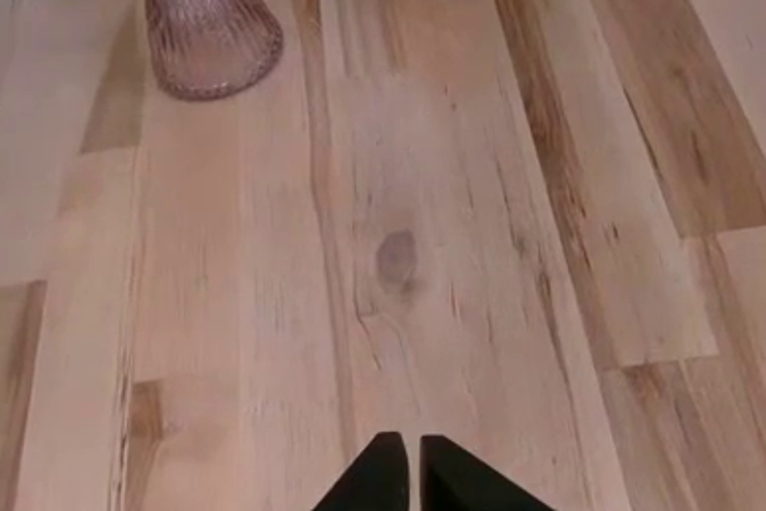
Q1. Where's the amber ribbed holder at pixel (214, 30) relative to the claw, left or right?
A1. left

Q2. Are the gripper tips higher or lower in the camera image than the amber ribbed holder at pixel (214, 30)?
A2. lower

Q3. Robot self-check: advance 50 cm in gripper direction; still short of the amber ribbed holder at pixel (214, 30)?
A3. no

